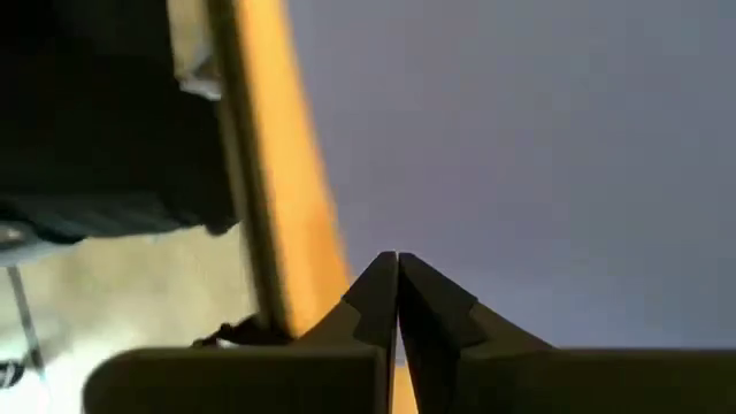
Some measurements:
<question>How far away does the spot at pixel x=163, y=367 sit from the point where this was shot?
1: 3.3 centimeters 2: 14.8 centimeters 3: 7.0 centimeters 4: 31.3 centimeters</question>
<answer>1</answer>
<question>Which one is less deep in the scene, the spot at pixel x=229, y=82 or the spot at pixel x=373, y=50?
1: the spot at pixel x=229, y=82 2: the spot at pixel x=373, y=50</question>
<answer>2</answer>
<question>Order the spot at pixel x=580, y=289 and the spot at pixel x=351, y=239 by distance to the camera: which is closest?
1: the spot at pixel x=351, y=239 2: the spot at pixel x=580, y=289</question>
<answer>2</answer>
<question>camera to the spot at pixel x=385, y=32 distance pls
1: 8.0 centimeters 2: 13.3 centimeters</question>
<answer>2</answer>
